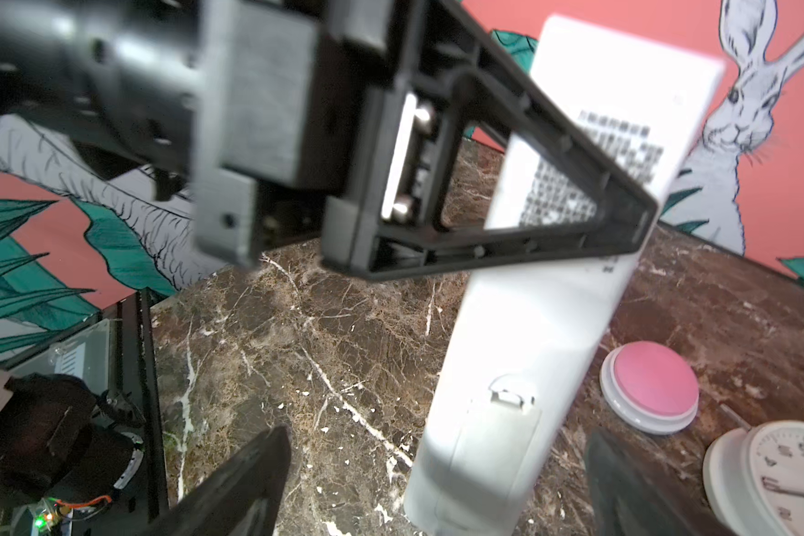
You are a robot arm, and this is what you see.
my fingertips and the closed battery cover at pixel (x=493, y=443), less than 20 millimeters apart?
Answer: No
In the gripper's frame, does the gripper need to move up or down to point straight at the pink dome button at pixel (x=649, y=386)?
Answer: In the gripper's frame, the vertical direction toward the pink dome button at pixel (x=649, y=386) is down.
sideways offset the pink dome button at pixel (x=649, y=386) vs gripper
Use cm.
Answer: That's 21.2 centimeters to the right.
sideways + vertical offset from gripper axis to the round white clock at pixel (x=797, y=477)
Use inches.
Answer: To center the round white clock at pixel (x=797, y=477) on the tool axis, the gripper moves 11.0 inches to the right and 5.8 inches down.
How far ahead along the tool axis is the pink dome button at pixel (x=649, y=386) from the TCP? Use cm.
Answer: About 15.7 centimeters.
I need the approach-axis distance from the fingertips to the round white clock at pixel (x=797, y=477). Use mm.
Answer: The round white clock at pixel (x=797, y=477) is 78 millimeters ahead.
